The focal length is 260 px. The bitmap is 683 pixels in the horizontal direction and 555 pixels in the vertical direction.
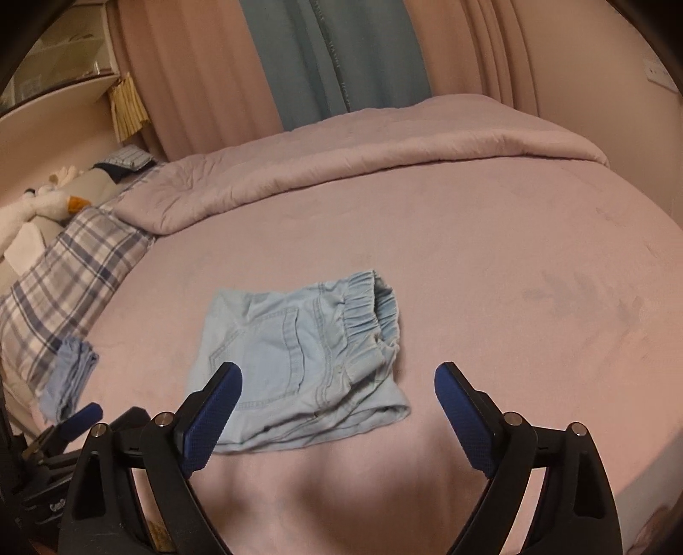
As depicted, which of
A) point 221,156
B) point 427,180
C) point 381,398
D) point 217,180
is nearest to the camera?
point 381,398

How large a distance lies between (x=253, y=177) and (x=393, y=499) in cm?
76.9

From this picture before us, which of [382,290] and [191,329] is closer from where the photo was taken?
[382,290]

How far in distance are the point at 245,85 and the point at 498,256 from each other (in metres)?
1.476

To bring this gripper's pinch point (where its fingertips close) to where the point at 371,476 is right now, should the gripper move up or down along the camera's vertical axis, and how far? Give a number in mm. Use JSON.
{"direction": "down", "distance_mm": 103}

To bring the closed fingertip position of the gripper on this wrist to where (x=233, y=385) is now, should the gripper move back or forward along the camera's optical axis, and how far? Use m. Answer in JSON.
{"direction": "back", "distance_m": 0.025}

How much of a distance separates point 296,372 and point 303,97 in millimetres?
1363

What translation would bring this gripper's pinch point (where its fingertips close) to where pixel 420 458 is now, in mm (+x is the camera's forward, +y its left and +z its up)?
(34, -60, -89)

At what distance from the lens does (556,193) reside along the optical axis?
14.34 inches

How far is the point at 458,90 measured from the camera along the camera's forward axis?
979 mm

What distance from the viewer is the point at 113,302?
21.46 inches

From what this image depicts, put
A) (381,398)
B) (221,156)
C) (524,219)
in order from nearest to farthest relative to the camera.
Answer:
(381,398) → (524,219) → (221,156)

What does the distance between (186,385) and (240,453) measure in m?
0.108

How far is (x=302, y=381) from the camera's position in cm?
22.8

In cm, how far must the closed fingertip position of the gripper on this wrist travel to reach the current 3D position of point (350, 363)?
5.8

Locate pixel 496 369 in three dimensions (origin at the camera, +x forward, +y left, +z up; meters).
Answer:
(0.195, -0.137, -0.068)

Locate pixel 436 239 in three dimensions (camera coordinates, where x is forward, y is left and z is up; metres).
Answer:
(0.351, -0.137, 0.074)

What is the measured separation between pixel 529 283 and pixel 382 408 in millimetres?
217

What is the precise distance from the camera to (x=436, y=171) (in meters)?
0.538

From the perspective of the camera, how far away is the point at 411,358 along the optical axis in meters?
0.231

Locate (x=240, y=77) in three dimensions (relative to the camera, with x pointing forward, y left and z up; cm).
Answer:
(98.8, 53.5, 115.4)

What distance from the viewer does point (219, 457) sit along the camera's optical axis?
19.9 cm

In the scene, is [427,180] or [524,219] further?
[427,180]

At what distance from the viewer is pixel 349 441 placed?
189 millimetres

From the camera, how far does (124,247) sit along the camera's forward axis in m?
0.644

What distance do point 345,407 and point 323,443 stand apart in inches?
1.54

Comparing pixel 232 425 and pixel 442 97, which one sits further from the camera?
pixel 442 97
